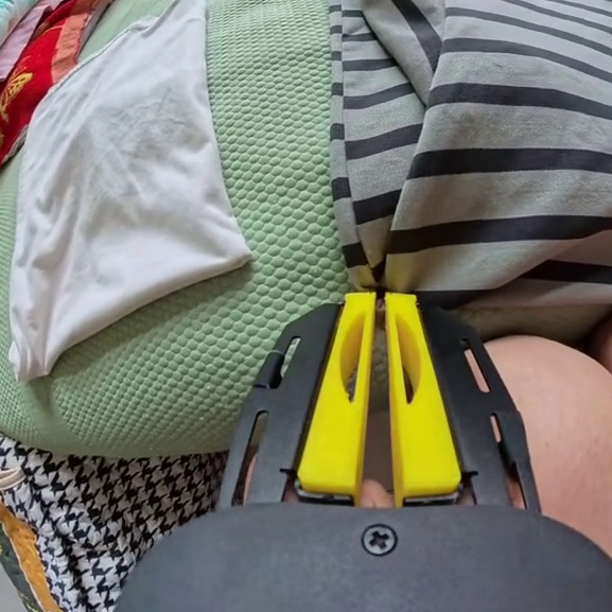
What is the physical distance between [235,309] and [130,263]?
103 mm

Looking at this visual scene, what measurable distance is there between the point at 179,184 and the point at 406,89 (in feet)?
0.593

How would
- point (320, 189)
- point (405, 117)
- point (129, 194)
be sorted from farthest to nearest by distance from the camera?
point (129, 194) → point (320, 189) → point (405, 117)

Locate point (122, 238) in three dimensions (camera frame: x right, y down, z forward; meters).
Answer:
(-0.163, -0.058, 0.239)

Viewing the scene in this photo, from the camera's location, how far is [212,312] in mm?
217

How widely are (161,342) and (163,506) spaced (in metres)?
0.460

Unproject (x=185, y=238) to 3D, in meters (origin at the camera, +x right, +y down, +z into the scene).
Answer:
(-0.091, -0.049, 0.214)

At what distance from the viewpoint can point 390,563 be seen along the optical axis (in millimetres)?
40

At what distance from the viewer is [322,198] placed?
0.660ft

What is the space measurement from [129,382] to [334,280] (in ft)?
0.645

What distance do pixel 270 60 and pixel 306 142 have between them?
108 mm

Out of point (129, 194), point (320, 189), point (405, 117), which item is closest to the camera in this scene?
point (405, 117)

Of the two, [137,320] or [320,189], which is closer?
[320,189]

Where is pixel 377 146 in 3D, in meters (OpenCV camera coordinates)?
(0.040, -0.101, 0.170)

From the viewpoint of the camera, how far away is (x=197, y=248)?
0.689 feet

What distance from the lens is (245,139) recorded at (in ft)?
0.728

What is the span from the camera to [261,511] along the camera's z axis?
0.053 m

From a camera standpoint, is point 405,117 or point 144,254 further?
point 144,254

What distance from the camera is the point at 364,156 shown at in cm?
17.2

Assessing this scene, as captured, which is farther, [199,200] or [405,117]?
[199,200]

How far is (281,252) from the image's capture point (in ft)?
0.679

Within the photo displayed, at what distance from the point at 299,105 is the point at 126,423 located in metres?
0.315

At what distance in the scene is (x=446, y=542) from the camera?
0.040m
